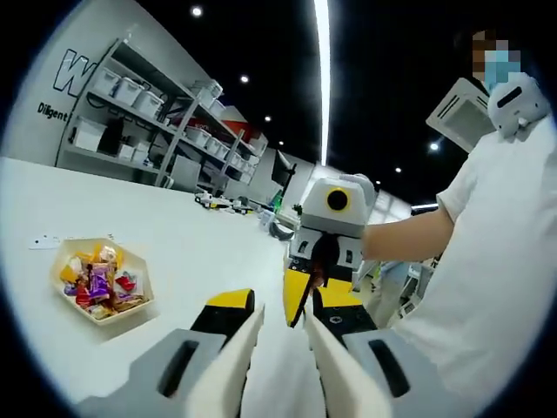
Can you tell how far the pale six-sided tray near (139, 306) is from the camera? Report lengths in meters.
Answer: Approximately 0.175m.
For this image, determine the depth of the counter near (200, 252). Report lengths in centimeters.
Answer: 51.5cm.
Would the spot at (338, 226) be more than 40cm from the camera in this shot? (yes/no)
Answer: No.
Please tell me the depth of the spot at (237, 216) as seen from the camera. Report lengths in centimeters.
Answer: The camera is 134.9cm from the spot at (237, 216).
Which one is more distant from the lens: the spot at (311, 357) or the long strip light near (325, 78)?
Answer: The long strip light near (325, 78) sits farther back.
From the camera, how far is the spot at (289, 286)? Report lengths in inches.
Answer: The depth is 5.2in.
